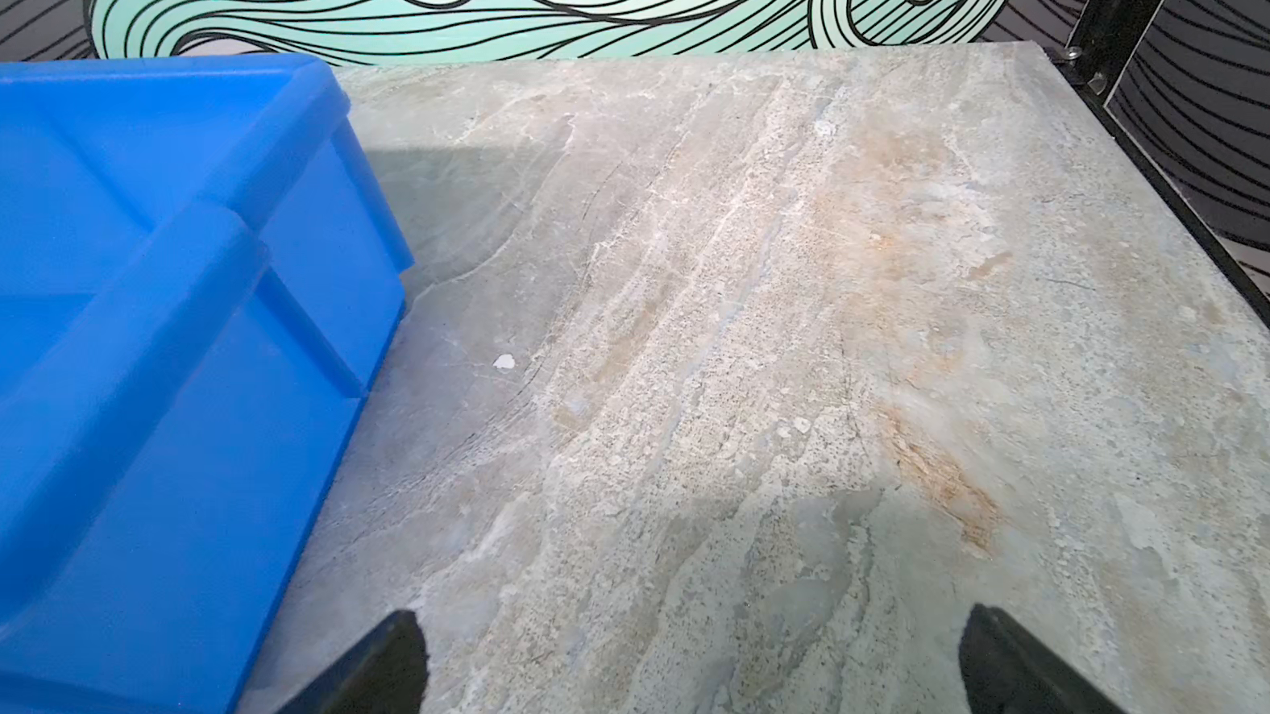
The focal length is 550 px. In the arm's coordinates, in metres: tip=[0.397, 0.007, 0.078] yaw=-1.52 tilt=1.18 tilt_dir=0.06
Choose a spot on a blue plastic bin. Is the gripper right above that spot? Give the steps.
Blue plastic bin: at (149, 244)
Where the gripper would land: (686, 712)
Error right in the picture ≈ -0.123 m
Error up in the picture ≈ 0.072 m
Picture right, in the arm's axes = (cos(yaw), sin(yaw)) = (cos(-1.52), sin(-1.52)) = (0.051, -0.999)
Picture up, in the arm's axes = (-sin(yaw), cos(yaw)) = (0.999, 0.051)
Move = error right × picture right + error up × picture up = -0.123 × (0.051, -0.999) + 0.072 × (0.999, 0.051) = (0.066, 0.127) m
New position = tip + move = (0.397, 0.007) + (0.066, 0.127) = (0.463, 0.134) m
Length of the move = √(0.066² + 0.127²) = 0.143 m
Lined up (within 0.02 m)? 0.143 ≥ 0.02, so no
